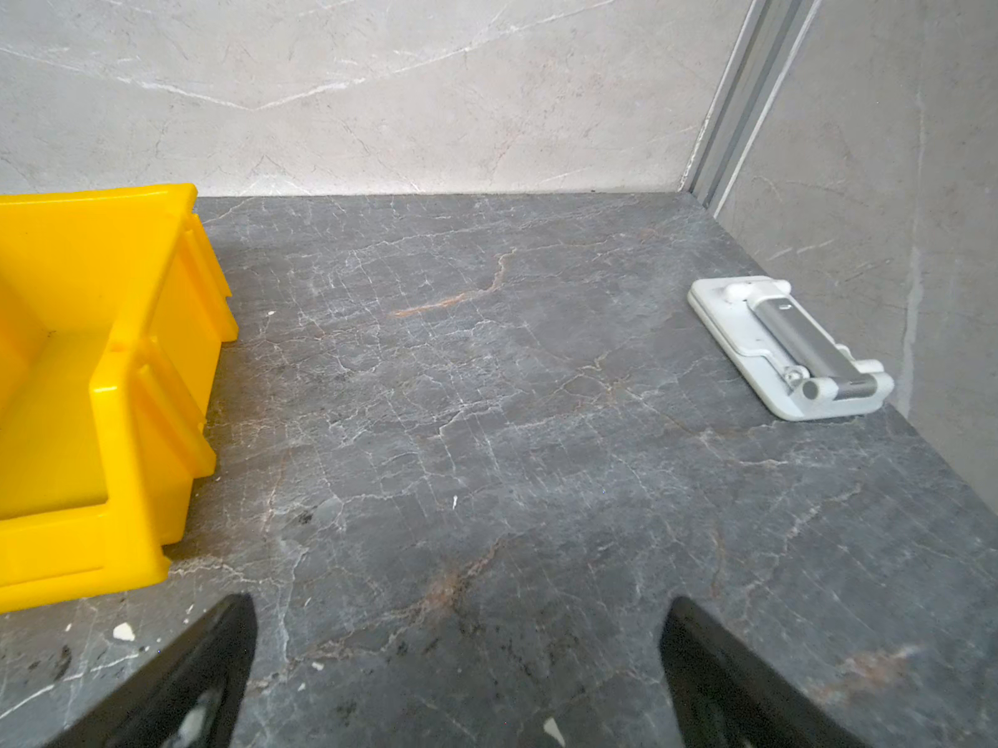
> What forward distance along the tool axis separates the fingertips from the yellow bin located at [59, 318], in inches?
6.7
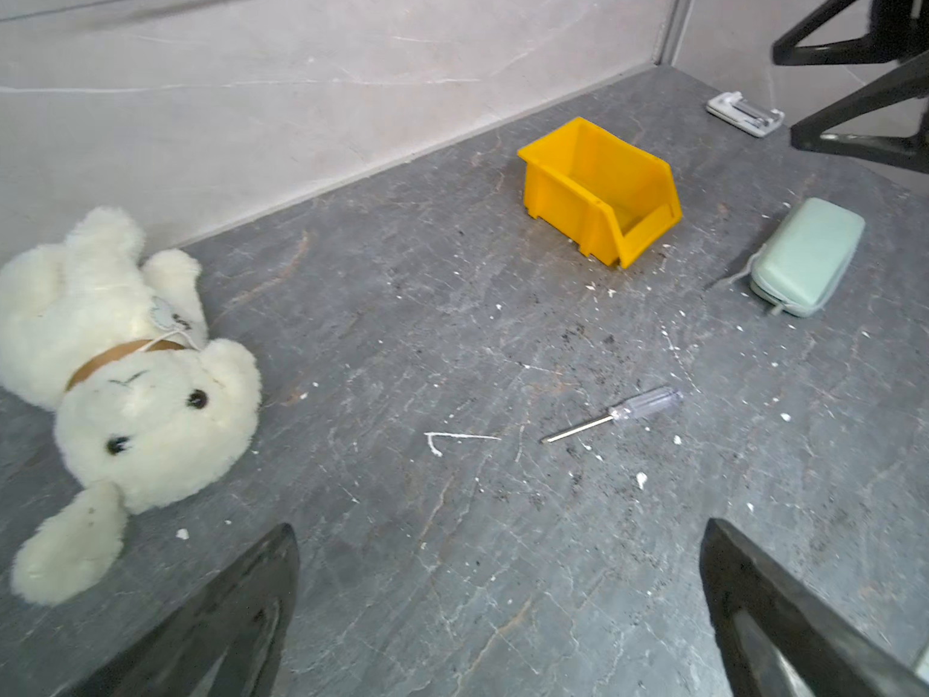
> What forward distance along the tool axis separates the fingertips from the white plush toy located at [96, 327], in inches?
8.6
